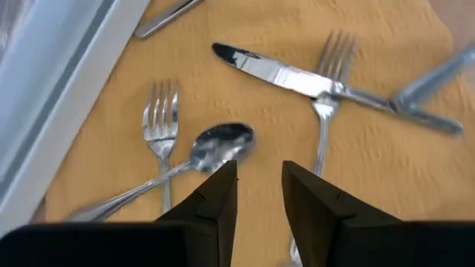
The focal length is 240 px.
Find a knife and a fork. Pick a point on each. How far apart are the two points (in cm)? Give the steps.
Knife: pixel (286, 76), depth ~ 21.2 cm
Fork: pixel (160, 116), depth ~ 20.0 cm
Difference across the image ~ 11.2 cm
Depth difference = 21.2 - 20.0 = 1.2 cm
Total distance = sqrt(difference across the image**2 + depth difference**2) = sqrt(11.2**2 + 1.2**2) = 11.3 cm
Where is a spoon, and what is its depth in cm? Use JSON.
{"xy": [225, 144], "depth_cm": 19.5}
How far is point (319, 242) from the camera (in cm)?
6.9
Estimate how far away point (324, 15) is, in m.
0.219
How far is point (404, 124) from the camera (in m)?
0.204
